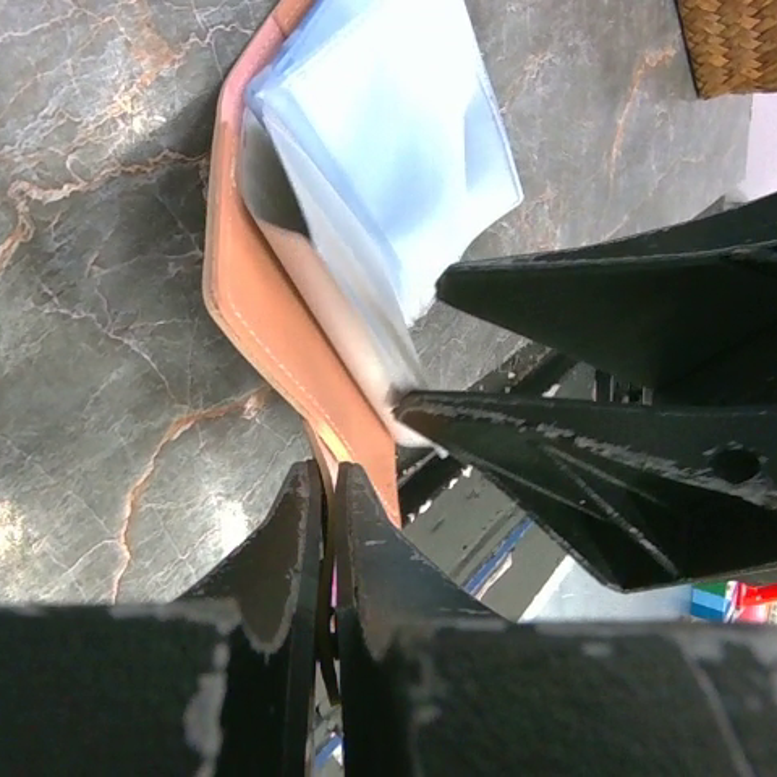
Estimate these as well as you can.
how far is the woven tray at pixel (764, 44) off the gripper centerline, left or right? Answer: 10.1 inches right
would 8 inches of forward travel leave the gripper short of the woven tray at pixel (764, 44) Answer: yep
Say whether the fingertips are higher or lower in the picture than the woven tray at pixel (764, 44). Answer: lower
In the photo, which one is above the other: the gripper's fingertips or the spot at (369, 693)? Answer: the gripper's fingertips
